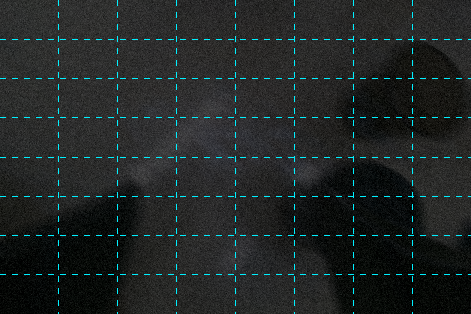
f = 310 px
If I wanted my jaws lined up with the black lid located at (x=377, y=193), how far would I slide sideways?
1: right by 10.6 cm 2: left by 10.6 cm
1
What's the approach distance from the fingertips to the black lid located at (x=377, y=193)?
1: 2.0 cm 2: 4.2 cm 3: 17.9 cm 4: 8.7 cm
2
